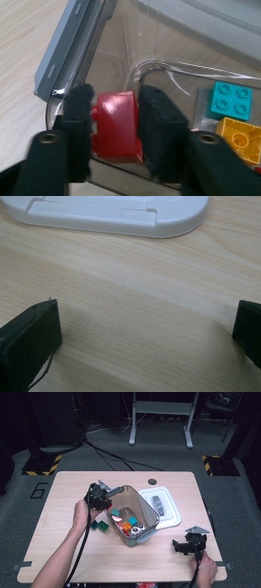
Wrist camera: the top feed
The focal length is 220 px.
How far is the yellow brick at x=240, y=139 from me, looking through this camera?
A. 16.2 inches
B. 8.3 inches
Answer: B
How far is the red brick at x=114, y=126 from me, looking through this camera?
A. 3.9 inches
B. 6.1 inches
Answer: A
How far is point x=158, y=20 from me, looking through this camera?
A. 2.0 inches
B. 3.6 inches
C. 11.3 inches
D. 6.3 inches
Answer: C
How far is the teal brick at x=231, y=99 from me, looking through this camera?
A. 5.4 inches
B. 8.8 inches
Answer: B
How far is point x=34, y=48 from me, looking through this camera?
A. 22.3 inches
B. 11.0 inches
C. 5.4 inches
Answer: B
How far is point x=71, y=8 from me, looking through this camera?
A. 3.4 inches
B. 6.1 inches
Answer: B
